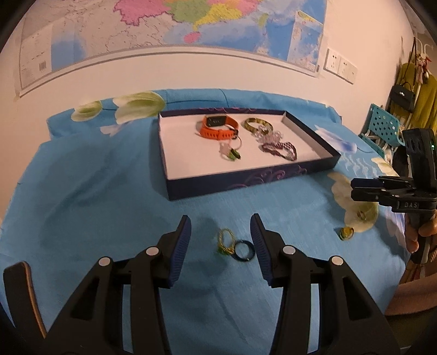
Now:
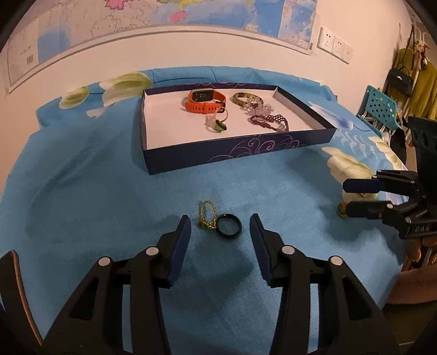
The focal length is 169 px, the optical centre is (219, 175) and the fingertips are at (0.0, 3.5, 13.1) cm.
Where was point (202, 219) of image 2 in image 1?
[221, 245]
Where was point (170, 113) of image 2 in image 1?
[185, 138]
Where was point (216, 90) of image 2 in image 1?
[229, 115]
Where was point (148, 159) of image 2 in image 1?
[170, 188]
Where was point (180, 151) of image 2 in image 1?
[199, 180]
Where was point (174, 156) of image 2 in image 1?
[193, 184]
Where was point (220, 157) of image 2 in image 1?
[235, 186]
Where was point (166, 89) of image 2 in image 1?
[180, 112]
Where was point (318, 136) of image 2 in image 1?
[324, 163]
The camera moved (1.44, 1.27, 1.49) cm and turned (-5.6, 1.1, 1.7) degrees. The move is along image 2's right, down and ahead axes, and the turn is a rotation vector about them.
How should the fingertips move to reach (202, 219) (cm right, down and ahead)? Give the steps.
Match in image 1: (221, 245)
Lens distortion: small
Corrected for the turn = (221, 245) rotated by (5.6, -1.1, -1.7) degrees = (220, 226)
Disparity in x = 220 - 202 = 18 px
Pixels from centre = 220 - 219 = 1 px
Depth = (focal length * move right - pixels from centre * move ahead) / disparity = (169 * 1.44 - 1 * 1.49) / 18 = (243.36 - 1.49) / 18 = 241.87 / 18 = 13.4 cm
Right of the camera = (x - centre x) * depth / focal length = (202 - 219) * 13.4 / 169 = -1.3 cm
Down from the camera = (y - centre y) * depth / focal length = (219 - 175) * 13.4 / 169 = 3.5 cm
Offset = (right, down, depth) - fingertips = (-1.3, 3.5, 13.4) - (0.0, 3.5, 13.1) = (-1.3, 0.0, 0.3) cm
If I closed now, would that point be between the fingertips? yes
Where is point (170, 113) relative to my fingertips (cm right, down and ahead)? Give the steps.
Match in image 1: (185, 138)
Lens distortion: small
Corrected for the turn = (185, 138) rotated by (5.6, -1.1, -1.7) degrees = (179, 121)
Disparity in x = 179 - 170 = 9 px, too small to triangulate
Depth by eye: about 24.7 cm
Right of the camera: about -7.9 cm
Down from the camera: about -10.0 cm
Offset = (right, down, depth) - fingertips = (-7.9, -10.0, 24.7) - (0.0, 3.5, 13.1) = (-7.9, -13.5, 11.6) cm
If I closed now, would that point be between the fingertips? no
